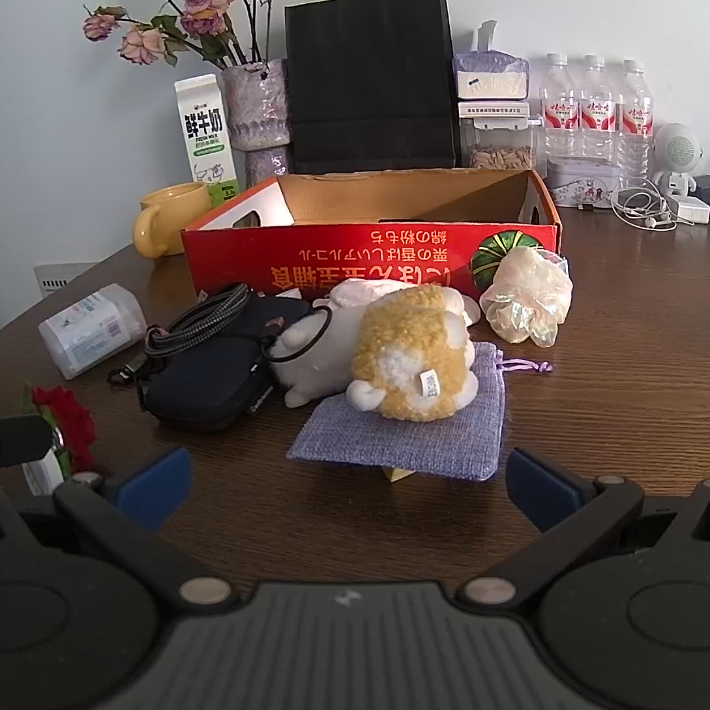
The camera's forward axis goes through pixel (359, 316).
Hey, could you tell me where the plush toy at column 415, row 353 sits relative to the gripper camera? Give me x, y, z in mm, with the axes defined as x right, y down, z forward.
(29, 8, 211)
